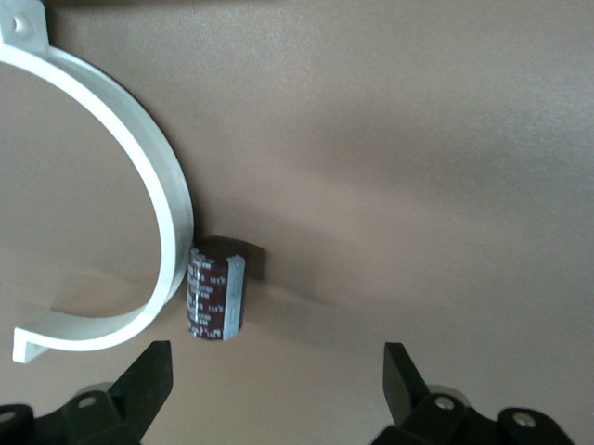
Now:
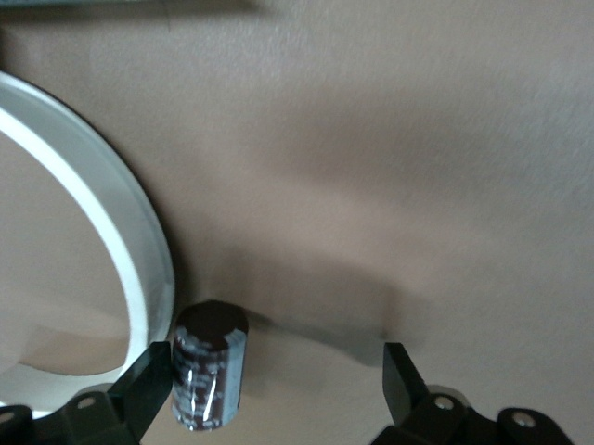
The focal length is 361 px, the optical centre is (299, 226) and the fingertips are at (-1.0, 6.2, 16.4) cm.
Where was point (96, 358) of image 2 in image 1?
[123, 300]
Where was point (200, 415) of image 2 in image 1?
[204, 324]
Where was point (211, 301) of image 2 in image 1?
[221, 237]
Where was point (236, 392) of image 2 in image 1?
[236, 312]
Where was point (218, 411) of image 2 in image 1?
[219, 323]
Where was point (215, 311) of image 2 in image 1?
[223, 243]
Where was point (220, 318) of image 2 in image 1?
[226, 246]
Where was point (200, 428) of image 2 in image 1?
[205, 336]
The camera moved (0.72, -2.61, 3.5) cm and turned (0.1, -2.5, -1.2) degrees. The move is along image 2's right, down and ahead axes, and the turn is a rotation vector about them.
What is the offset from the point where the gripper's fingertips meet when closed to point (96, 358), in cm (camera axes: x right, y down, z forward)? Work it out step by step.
In image 1: (123, 300)
Lens distortion: small
With the camera's turn undone = (123, 300) rotated by (-0.1, 2.5, 1.2) degrees = (141, 296)
Disparity in y = 296 − 358 = -62 px
Pixels from centre = 296 − 226 = 70 px
Depth = (focal length × move down − pixels from centre × move ahead) / disparity = (361 × (-2.61) − 70 × 3.5) / (-62) = (-942.21 − 245) / (-62) = -1187.21 / (-62) = 19.1 cm
Right of the camera = (x − centre x) × depth / focal length = (96 − 299) × 19.1 / 361 = -10.7 cm
Down from the camera = (y − centre y) × depth / focal length = (358 − 226) × 19.1 / 361 = 7.0 cm
From the fingertips = (right, down, depth) − fingertips = (-10.7, 7.0, 19.1) − (-1.0, 6.2, 16.4) = (-9.7, 0.8, 2.7) cm
Would closing now pinch that exact spot? no
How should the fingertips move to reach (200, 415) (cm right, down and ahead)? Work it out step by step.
In image 1: (204, 324)
Lens distortion: small
With the camera's turn undone = (204, 324) rotated by (-0.1, 2.5, 1.2) degrees = (219, 322)
Disparity in y = 322 − 415 = -93 px
Pixels from centre = 322 − 226 = 96 px
Depth = (focal length × move down − pixels from centre × move ahead) / disparity = (361 × (-2.61) − 96 × 3.5) / (-93) = (-942.21 − 336) / (-93) = -1278.21 / (-93) = 13.7 cm
Right of the camera = (x − centre x) × depth / focal length = (200 − 299) × 13.7 / 361 = -3.8 cm
Down from the camera = (y − centre y) × depth / focal length = (415 − 226) × 13.7 / 361 = 7.2 cm
From the fingertips = (right, down, depth) − fingertips = (-3.8, 7.2, 13.7) − (-1.0, 6.2, 16.4) = (-2.8, 1.0, -2.7) cm
Would closing now pinch that exact spot? maybe
